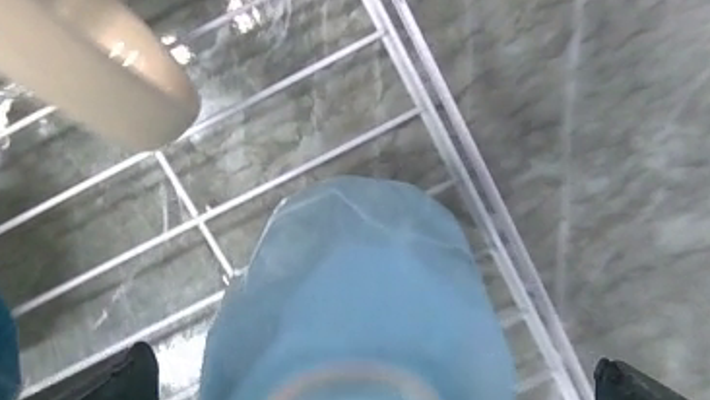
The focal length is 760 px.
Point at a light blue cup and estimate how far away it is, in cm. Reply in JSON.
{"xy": [357, 377], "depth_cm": 15.1}
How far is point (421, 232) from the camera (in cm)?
19.5
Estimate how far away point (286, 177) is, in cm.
29.4
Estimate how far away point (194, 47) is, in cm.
27.8
